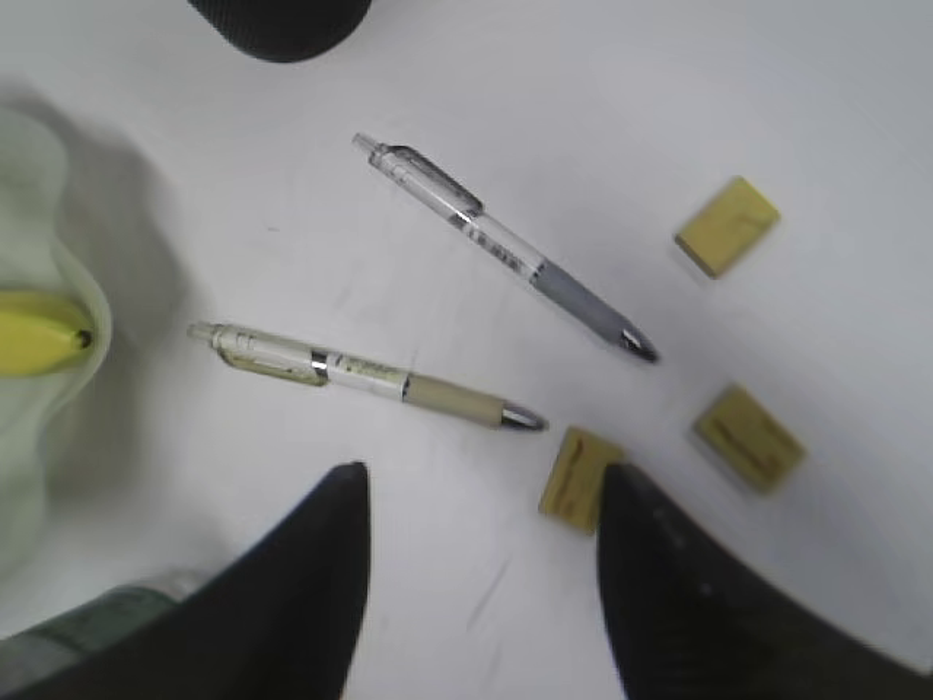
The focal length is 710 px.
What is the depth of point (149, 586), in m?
0.282
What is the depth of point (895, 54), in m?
0.269
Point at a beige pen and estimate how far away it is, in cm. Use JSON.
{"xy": [366, 376], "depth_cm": 28.0}
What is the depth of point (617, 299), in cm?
27.2
